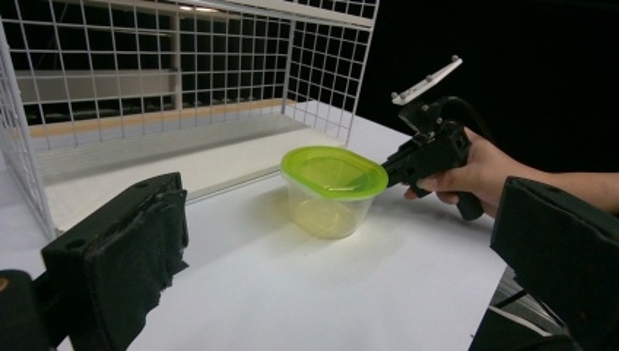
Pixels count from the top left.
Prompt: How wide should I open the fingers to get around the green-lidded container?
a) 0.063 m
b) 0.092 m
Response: b

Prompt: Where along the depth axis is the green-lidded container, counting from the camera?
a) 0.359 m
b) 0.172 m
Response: a

